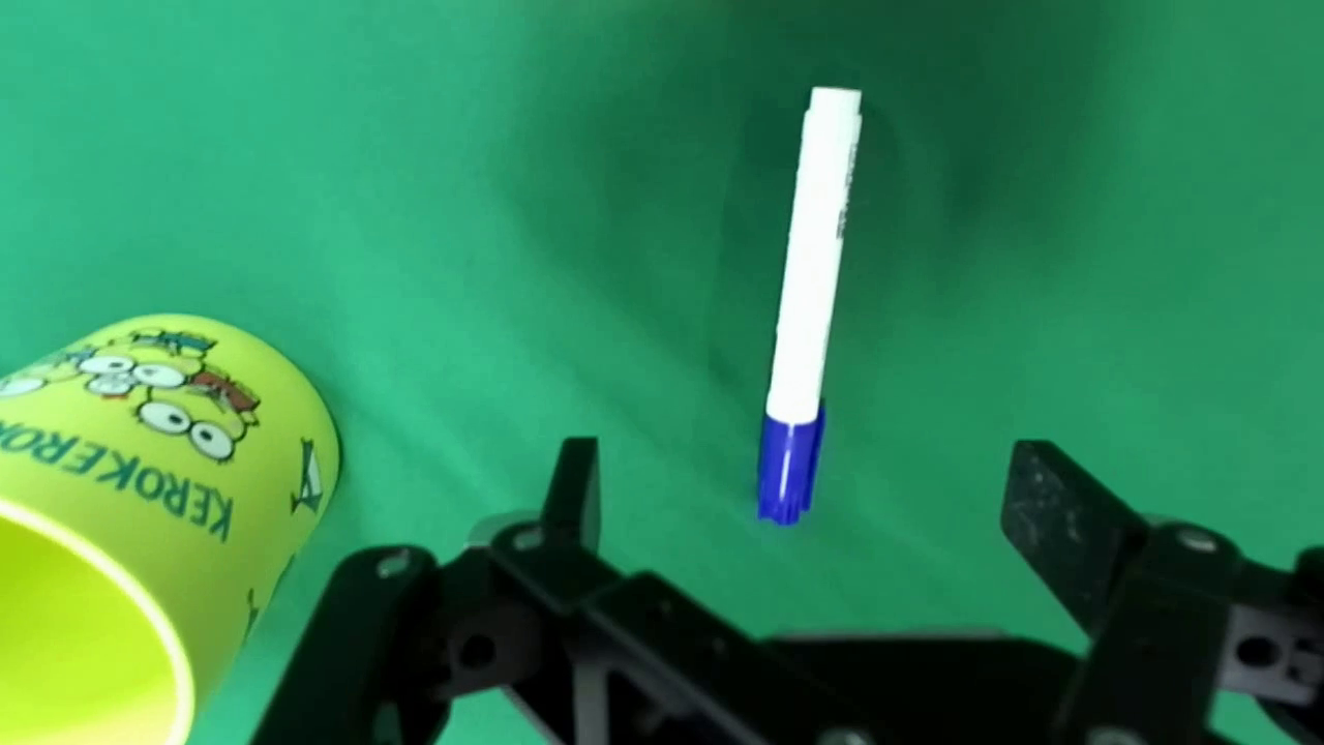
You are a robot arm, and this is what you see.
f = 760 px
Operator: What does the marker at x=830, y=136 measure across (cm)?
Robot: That'd be about 1.5 cm.
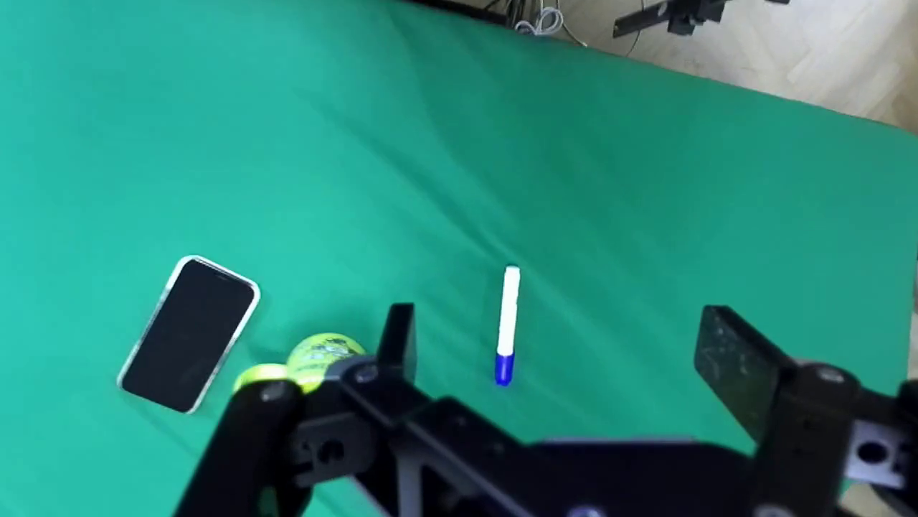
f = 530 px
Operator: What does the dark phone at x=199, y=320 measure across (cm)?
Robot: That'd be about 7.1 cm.
